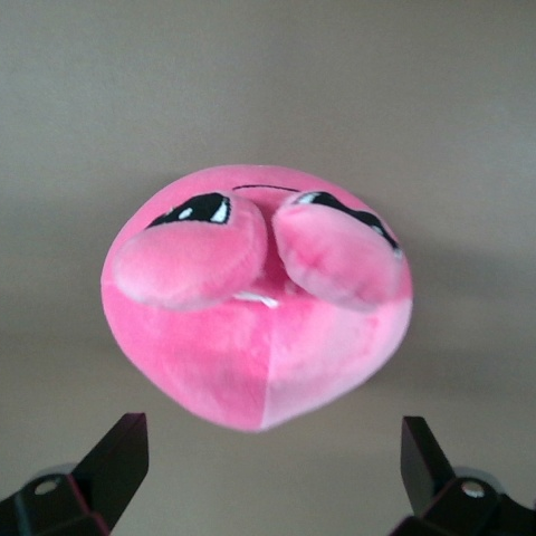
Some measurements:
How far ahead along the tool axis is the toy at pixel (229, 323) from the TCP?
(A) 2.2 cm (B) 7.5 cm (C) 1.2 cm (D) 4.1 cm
D
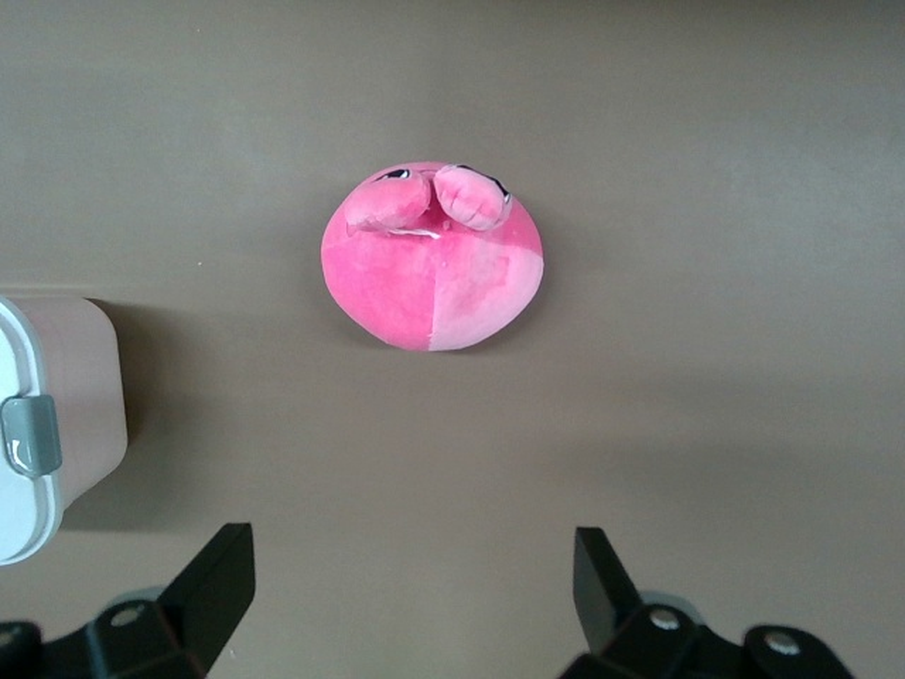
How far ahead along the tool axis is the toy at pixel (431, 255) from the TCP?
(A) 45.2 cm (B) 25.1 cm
B
